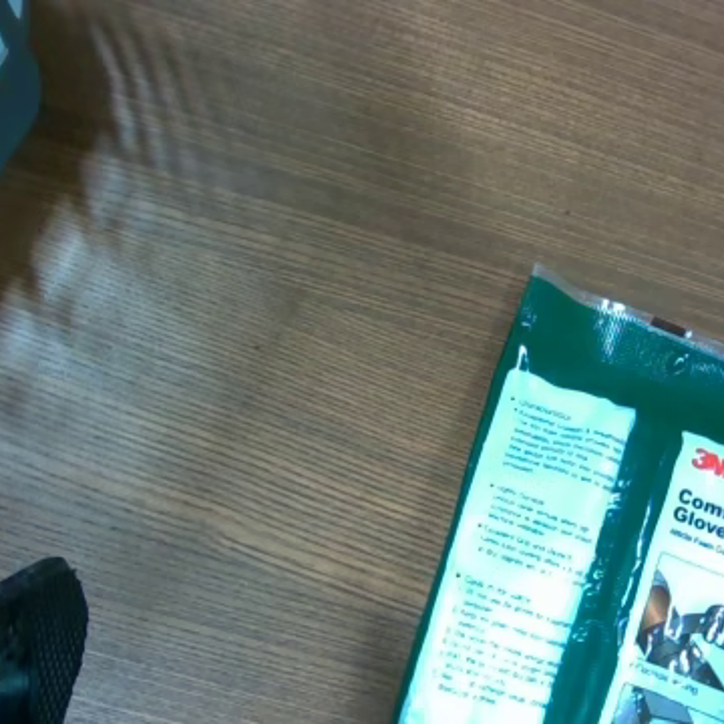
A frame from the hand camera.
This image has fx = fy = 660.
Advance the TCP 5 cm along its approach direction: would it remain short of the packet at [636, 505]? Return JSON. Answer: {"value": true}
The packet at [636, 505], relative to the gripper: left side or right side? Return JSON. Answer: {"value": "right"}
